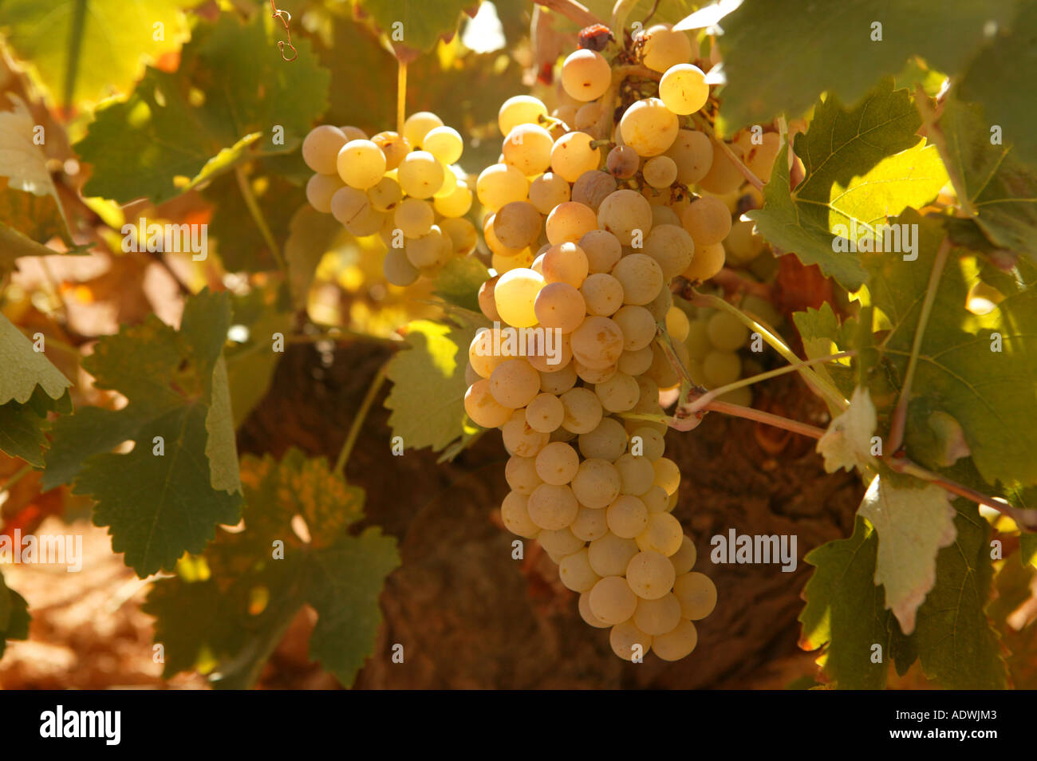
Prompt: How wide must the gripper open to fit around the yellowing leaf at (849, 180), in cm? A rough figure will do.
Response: Somewhere near 7 centimetres.

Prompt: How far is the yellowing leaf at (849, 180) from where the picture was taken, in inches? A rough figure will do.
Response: It's roughly 16 inches from the lens.

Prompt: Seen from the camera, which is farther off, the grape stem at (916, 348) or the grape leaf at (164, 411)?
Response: The grape leaf sits farther back.

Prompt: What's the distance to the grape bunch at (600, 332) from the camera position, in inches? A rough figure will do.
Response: It's 14 inches away.

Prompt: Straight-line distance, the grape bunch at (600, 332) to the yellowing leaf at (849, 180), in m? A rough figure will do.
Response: 0.12 metres

